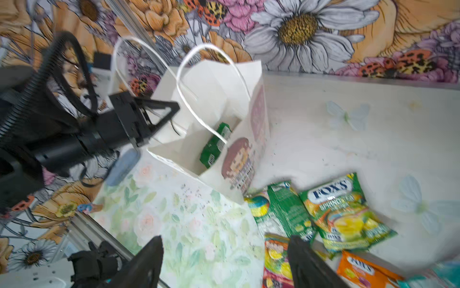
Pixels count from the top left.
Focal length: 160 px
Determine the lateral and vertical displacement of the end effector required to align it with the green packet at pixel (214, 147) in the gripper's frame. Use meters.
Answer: left 0.033, down 0.092
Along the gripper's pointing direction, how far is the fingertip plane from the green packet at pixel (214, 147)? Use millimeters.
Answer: 314
